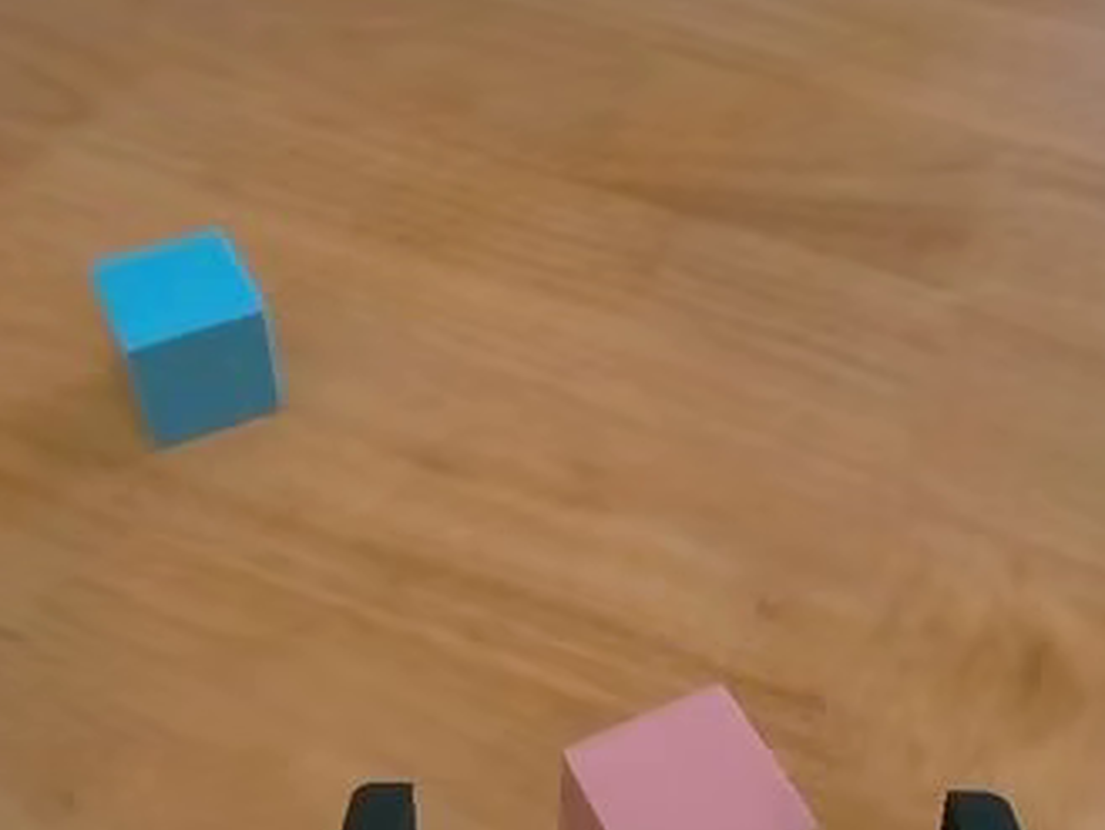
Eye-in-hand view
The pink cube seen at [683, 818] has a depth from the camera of 0.21m.
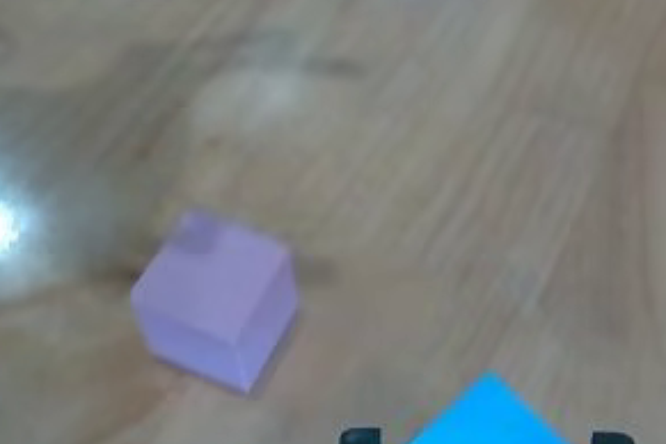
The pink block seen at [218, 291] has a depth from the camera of 0.22m.
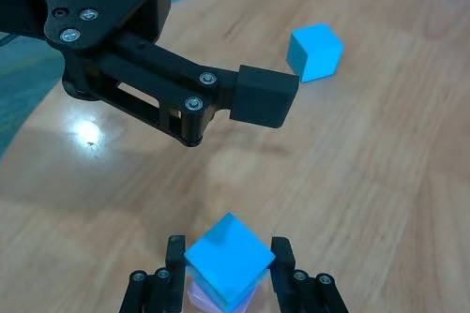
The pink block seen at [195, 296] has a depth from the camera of 0.20m.
